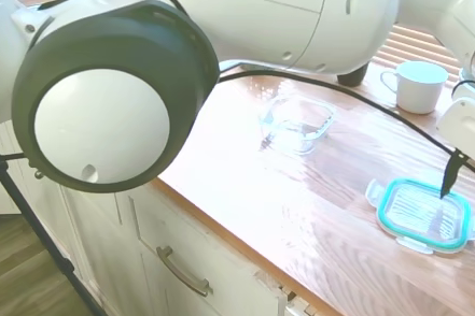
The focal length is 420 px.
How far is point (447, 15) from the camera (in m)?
0.456
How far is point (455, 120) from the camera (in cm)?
56.1
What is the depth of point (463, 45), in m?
0.437
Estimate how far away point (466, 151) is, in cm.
56.1
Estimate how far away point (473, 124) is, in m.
0.546
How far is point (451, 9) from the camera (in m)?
0.452
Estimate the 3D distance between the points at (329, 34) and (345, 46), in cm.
1.8
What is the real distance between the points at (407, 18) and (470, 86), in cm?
16.7
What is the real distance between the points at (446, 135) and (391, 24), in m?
0.325
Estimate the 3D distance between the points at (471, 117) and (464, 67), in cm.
12.6
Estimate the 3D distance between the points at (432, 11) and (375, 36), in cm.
18.8
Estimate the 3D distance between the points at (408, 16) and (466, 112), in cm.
18.1
